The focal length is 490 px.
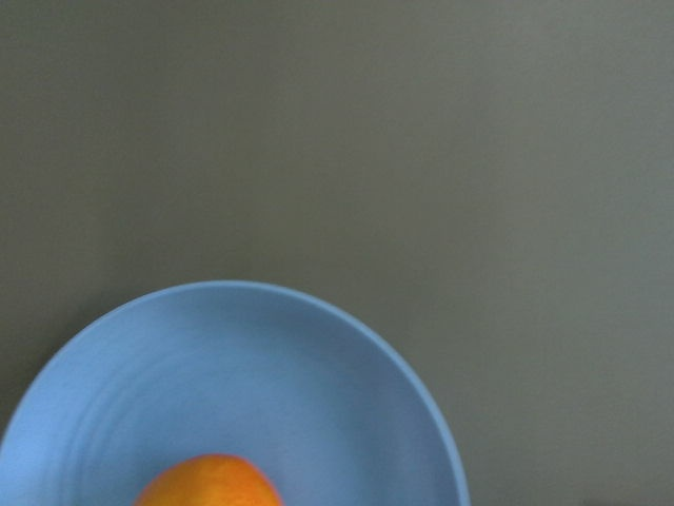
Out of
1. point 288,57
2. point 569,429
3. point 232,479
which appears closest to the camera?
point 232,479

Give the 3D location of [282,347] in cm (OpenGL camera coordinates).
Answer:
(-2.8, -4.9, -24.8)

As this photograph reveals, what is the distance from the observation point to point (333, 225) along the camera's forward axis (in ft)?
0.838

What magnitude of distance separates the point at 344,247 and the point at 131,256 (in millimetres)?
116

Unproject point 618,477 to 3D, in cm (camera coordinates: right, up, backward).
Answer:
(13.7, -11.0, -23.7)

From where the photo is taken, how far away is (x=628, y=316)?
24.1 cm

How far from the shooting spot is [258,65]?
26.3 cm

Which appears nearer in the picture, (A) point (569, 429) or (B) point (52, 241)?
(A) point (569, 429)

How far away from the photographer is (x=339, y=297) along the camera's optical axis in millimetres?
253

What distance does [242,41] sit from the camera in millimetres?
264

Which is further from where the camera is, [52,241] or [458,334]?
[52,241]

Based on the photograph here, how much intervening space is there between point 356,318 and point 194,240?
0.315 feet

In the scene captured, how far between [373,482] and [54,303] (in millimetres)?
194

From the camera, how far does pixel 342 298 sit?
0.253m

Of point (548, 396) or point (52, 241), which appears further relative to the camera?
point (52, 241)

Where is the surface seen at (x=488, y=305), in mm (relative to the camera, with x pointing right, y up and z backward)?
(76, -27, -247)

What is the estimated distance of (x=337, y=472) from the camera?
0.796 ft

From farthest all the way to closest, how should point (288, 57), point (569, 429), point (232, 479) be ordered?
point (288, 57) → point (569, 429) → point (232, 479)

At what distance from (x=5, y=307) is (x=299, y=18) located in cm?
22.6

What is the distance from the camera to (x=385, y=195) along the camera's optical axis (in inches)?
9.99

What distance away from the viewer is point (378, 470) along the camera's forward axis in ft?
0.779

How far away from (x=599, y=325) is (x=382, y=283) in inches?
4.30

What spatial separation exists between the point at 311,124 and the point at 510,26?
115 mm
